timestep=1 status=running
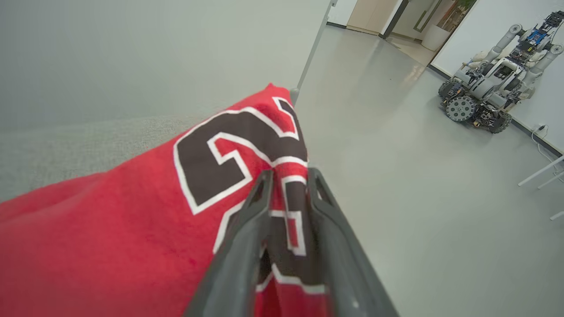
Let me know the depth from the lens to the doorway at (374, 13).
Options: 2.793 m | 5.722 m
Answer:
2.793 m
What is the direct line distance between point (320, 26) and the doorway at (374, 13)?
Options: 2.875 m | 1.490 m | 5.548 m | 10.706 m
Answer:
2.875 m
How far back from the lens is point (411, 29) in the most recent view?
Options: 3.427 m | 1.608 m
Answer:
3.427 m
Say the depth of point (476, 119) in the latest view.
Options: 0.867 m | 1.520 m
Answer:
1.520 m
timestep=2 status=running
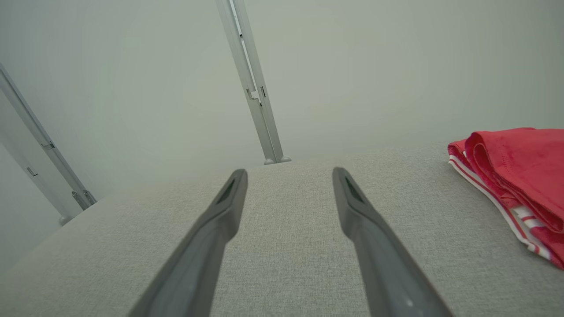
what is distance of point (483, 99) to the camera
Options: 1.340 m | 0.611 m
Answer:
0.611 m
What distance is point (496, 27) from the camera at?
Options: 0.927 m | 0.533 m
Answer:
0.533 m
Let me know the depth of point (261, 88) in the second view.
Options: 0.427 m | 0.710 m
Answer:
0.710 m
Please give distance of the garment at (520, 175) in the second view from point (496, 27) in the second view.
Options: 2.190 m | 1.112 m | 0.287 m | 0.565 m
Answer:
0.565 m
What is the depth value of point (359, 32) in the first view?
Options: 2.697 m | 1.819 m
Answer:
2.697 m
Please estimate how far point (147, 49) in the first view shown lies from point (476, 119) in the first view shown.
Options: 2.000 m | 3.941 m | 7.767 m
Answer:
2.000 m
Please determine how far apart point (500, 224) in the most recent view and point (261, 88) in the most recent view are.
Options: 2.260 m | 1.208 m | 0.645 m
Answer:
0.645 m
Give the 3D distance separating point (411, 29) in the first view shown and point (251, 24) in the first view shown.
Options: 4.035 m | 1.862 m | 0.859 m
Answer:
4.035 m
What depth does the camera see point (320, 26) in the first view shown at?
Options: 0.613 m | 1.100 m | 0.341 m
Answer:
0.613 m
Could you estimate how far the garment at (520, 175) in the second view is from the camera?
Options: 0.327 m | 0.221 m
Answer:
0.221 m
